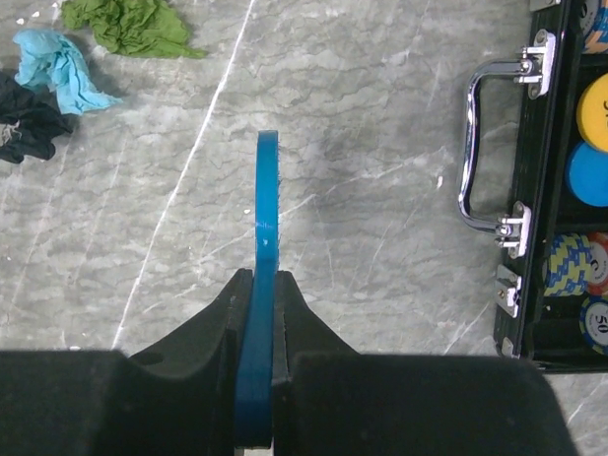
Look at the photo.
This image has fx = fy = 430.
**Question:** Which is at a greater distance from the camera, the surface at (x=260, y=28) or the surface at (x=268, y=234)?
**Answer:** the surface at (x=260, y=28)

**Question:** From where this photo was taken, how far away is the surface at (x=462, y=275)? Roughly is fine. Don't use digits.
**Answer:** thirty-one centimetres

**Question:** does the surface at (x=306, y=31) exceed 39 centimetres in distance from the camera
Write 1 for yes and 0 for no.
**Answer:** 0

